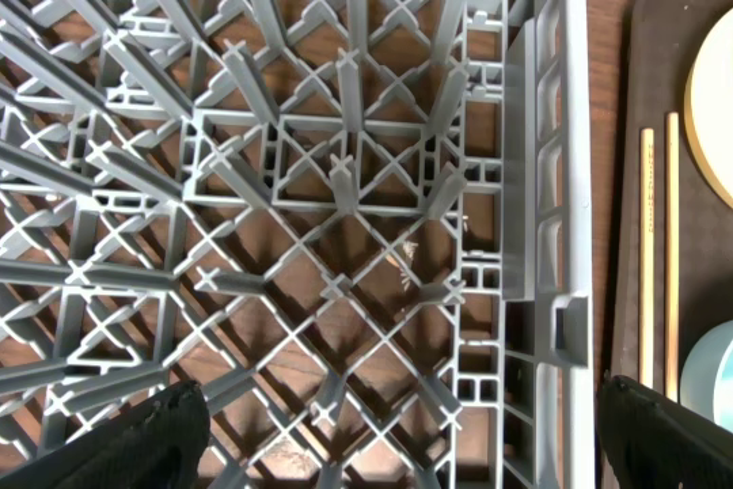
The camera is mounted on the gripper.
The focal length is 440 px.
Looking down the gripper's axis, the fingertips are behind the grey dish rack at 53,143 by 19.9 centimeters.
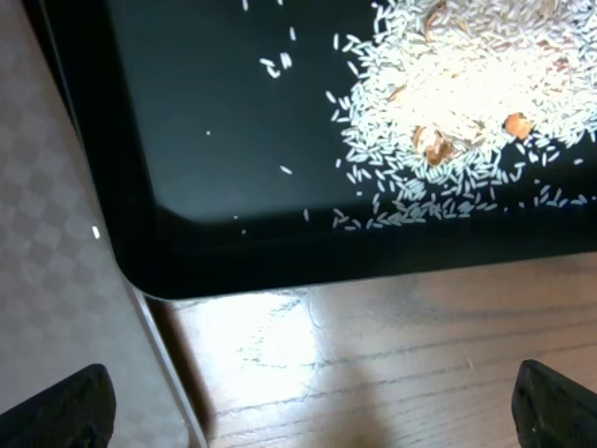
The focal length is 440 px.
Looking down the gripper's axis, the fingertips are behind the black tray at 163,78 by 14.8 centimeters.
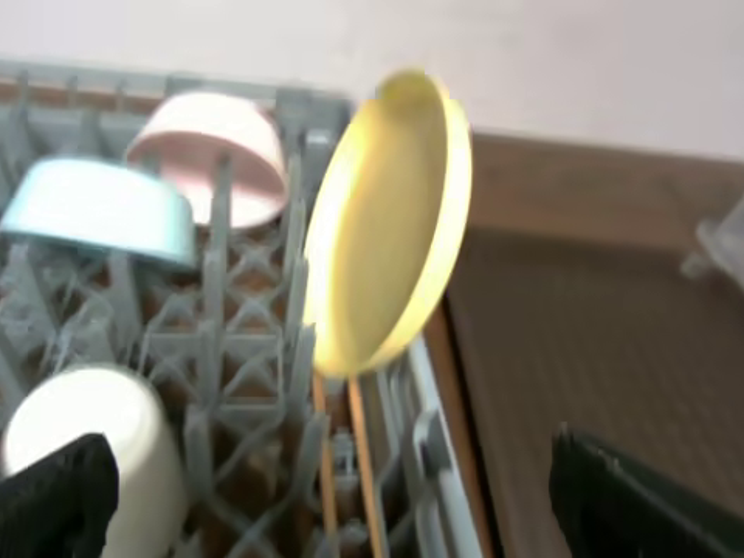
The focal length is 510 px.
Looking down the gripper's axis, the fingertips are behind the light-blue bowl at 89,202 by 19.2 centimeters.
